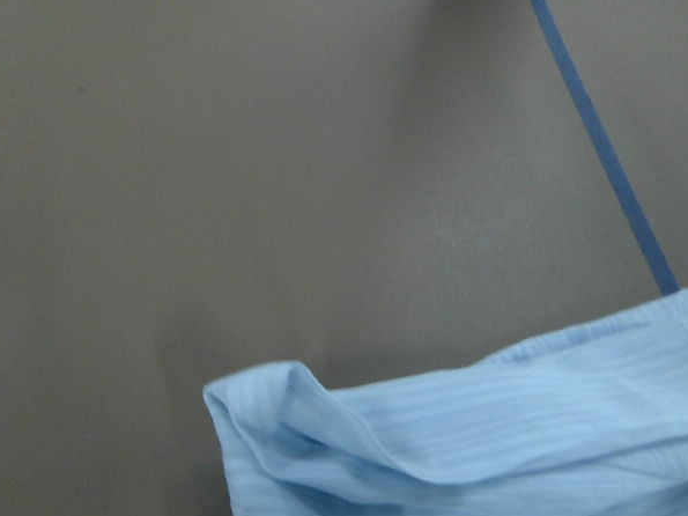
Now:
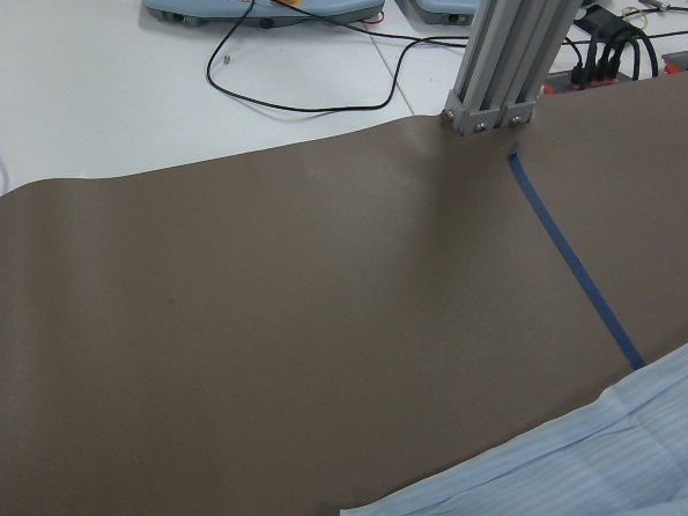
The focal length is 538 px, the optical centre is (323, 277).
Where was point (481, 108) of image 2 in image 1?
out of view
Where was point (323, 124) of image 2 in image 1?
out of view
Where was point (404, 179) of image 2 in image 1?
out of view
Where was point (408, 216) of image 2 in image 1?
[385, 26]
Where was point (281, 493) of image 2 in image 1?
[161, 305]
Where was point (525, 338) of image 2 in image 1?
[499, 176]
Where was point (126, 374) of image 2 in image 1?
[10, 157]
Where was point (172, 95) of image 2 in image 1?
out of view
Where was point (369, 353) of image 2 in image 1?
[301, 170]
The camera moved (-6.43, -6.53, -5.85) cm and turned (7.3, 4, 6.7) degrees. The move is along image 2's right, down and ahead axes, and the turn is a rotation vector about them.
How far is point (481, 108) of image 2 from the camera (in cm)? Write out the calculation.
Same point in image 1: out of view, so can't triangulate
Estimated depth ≈ 42.1 cm
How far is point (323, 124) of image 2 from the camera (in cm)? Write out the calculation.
Same point in image 1: out of view, so can't triangulate
Estimated depth ≈ 59.4 cm
